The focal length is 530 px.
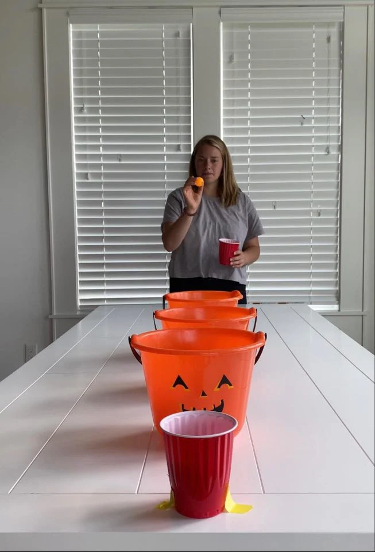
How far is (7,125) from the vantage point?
96.9 inches

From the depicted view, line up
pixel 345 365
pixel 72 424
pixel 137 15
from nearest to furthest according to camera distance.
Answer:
pixel 72 424 → pixel 345 365 → pixel 137 15

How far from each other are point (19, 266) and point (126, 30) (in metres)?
1.21

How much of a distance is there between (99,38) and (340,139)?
121 cm

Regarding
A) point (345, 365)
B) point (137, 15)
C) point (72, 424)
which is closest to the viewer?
point (72, 424)

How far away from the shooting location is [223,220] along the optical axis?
1.91m

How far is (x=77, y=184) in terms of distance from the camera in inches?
99.3

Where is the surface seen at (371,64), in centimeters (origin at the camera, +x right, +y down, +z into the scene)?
(84, -97, 242)

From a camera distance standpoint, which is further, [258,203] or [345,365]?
[258,203]

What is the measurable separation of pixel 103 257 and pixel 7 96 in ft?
2.82

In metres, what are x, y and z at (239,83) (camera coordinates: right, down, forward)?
(0.24, -0.90, 2.47)

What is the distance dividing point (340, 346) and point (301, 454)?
57 cm

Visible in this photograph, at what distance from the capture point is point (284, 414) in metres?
0.76

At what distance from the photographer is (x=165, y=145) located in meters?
2.50

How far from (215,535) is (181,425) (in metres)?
0.11

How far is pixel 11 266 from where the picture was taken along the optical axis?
253cm

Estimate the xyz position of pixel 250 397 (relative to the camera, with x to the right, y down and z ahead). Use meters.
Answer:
(0.10, 0.19, 0.85)

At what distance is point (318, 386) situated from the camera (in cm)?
86

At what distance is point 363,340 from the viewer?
2.57 metres

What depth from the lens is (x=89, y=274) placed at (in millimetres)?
2574

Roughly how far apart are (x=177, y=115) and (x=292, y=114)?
0.54 metres

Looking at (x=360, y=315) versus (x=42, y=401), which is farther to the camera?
(x=360, y=315)
